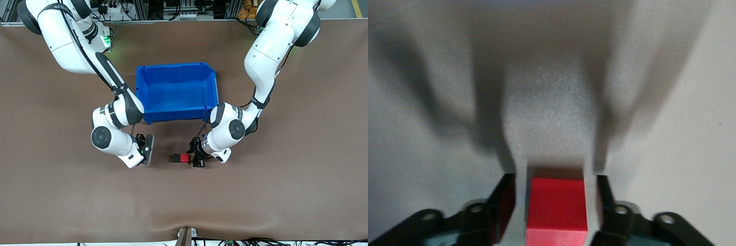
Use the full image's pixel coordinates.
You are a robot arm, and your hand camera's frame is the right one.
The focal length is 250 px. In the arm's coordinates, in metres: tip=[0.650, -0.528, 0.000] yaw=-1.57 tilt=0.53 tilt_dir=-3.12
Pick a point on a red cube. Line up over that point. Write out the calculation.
Red cube: at (556, 211)
Where the gripper would land: (555, 193)
Offset right in the picture ~ 0.002 m
Offset up in the picture ~ 0.024 m (as if seen from straight overhead; perspective puts the point's pixel below the landing spot)
Picture right, in the arm's axes = (cos(yaw), sin(yaw)) = (cos(-1.57), sin(-1.57)) = (0.001, -1.000)
Picture up, in the arm's axes = (-sin(yaw), cos(yaw)) = (1.000, 0.001)
Move = offset right * picture right + offset up * picture up = 0.002 * (0.001, -1.000) + 0.024 * (1.000, 0.001) = (0.024, -0.002) m
New position = tip + move = (0.650, -0.528) + (0.024, -0.002) = (0.674, -0.530) m
Length of the move = sqrt(0.024**2 + (-0.002)**2) = 0.024 m
Lined up already (within 0.02 m)? 0.024 >= 0.02, so no
